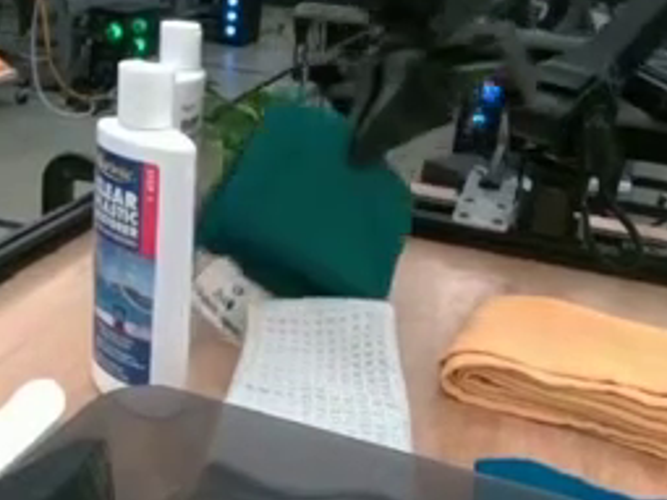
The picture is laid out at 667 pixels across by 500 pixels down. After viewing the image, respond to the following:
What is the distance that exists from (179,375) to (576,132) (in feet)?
1.429

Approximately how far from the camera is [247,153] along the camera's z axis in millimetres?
553

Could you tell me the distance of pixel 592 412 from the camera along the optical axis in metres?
0.478

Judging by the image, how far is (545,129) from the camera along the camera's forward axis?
723 mm

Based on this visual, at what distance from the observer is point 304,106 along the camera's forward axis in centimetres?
55.7

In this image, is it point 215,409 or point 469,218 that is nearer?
point 215,409

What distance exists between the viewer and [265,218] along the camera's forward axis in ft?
1.780

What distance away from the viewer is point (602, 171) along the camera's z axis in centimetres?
74.1

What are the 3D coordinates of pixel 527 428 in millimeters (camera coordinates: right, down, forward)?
(111, 103, 484)

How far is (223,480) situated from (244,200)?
253 mm

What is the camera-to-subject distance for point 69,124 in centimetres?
431.0

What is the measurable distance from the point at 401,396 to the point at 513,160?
411 millimetres

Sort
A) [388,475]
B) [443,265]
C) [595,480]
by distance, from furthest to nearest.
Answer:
1. [443,265]
2. [595,480]
3. [388,475]

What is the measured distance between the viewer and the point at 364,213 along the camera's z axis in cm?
56.4

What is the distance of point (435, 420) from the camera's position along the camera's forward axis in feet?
1.572

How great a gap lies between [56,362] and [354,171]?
0.730 feet

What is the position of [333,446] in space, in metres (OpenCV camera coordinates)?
(0.000, 0.071, 0.302)

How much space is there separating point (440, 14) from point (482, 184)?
0.981 ft

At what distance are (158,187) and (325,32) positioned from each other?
0.850 m

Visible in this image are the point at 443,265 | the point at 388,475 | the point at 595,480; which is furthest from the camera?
the point at 443,265

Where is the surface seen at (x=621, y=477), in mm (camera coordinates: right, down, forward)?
(153, 121, 445)

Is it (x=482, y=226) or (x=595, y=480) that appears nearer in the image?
(x=595, y=480)
